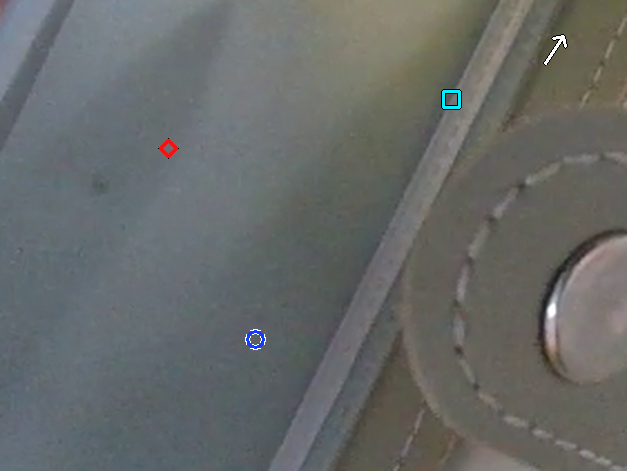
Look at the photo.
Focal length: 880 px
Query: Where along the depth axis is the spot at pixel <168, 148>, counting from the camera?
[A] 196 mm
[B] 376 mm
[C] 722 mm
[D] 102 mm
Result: D
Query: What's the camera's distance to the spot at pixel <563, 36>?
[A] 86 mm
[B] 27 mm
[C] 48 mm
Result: A
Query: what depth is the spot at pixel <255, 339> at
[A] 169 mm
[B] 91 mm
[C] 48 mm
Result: B
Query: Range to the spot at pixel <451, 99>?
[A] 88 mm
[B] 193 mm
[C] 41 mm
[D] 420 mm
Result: A
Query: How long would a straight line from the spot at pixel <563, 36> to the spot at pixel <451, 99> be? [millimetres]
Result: 13 mm
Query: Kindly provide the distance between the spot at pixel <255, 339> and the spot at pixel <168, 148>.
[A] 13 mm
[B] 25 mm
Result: B
